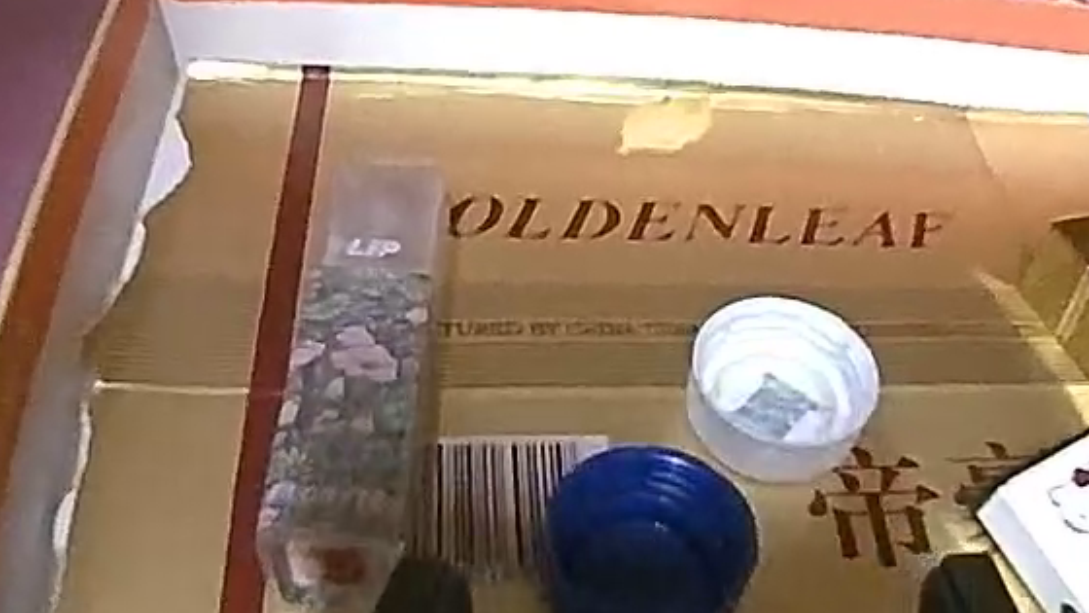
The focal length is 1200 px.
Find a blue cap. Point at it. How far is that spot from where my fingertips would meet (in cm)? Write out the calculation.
Where the fingertips would meet: at (703, 588), depth ≈ 13.1 cm
Blue cap: at (646, 536), depth ≈ 16.3 cm
Forward = object depth - fingertip depth = 16.3 - 13.1 = 3.2 cm
Right of the fingertips ≈ -0.8 cm
Down from the fingertips ≈ 0.1 cm
Total distance = sqrt(forward^2 + right^2 + down^2) = sqrt(3.2^2 + (-0.8)^2 + 0.1^2) = 3.3 cm
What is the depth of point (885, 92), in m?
0.27
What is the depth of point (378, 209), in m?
0.19
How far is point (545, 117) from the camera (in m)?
0.25
